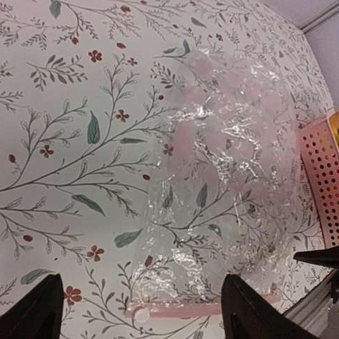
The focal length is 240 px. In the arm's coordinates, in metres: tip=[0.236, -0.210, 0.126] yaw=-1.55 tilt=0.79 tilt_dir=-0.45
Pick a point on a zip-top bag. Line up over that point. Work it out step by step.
Zip-top bag: pixel (229, 163)
Going straight down, the gripper lands at: (85, 253)
Gap right in the picture: about 0.180 m
Gap up in the picture: about 0.103 m
Picture right, in the arm's axes = (cos(yaw), sin(yaw)) = (cos(-1.55), sin(-1.55)) = (0.021, -1.000)
Picture up, in the arm's axes = (-sin(yaw), cos(yaw)) = (1.000, 0.021)
Move = gap right * picture right + gap up * picture up = 0.180 * (0.021, -1.000) + 0.103 * (1.000, 0.021) = (0.107, -0.178) m
Goal = tip + move = (0.236, -0.210) + (0.107, -0.178) = (0.343, -0.388) m
Length of the move = sqrt(0.107^2 + (-0.178)^2) = 0.208 m
Lined up before moving (within 0.02 m)? 0.208 >= 0.02, so no
